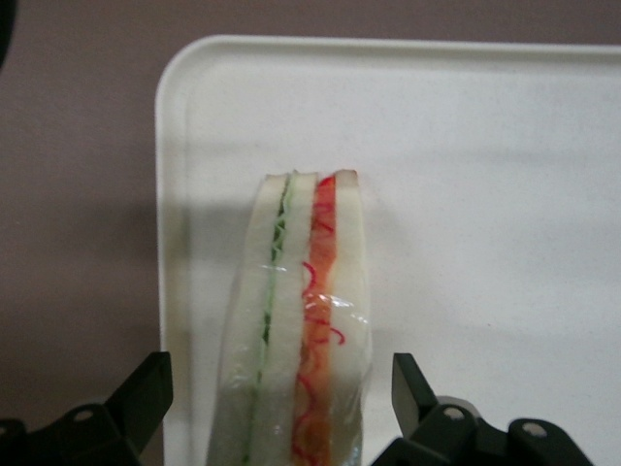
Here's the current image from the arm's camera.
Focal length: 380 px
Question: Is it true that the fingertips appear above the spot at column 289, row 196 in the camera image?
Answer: no

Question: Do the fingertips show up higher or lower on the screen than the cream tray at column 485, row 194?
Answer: lower

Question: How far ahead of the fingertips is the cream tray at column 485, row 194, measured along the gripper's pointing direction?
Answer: ~39 mm

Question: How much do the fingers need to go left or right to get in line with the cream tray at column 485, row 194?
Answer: 100 mm to the right

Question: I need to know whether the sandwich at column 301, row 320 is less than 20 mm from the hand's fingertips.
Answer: no

